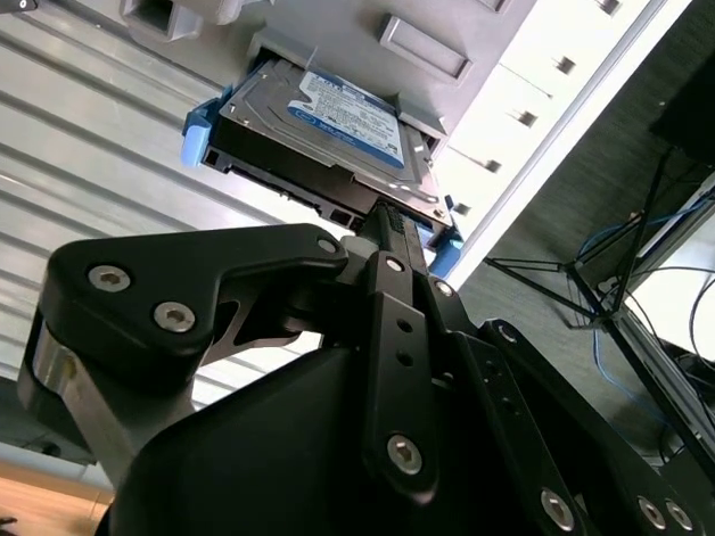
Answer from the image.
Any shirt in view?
No
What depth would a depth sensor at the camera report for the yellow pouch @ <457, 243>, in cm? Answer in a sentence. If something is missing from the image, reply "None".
None
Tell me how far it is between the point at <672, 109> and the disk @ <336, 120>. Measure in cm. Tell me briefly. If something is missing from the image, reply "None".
Around 121.7 cm.
